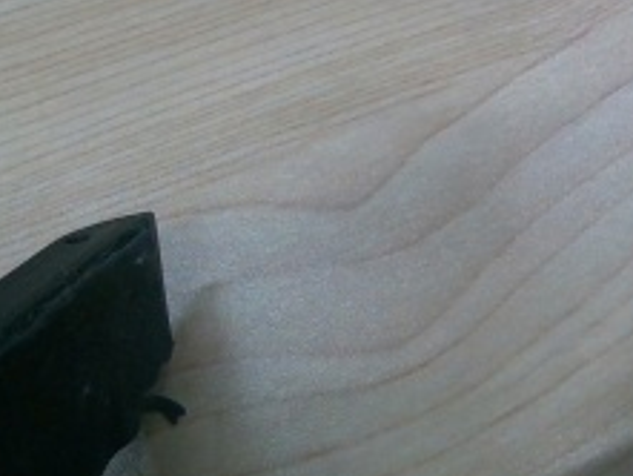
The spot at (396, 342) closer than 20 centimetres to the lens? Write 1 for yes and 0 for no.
1
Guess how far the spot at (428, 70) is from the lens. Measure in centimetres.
Around 14.4 centimetres.
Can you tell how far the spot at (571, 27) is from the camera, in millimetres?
Around 144 millimetres.
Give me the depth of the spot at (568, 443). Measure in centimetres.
Around 10.8 centimetres.
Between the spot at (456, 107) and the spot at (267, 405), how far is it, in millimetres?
Around 76 millimetres.
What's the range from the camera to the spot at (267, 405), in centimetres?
Around 11.9 centimetres.
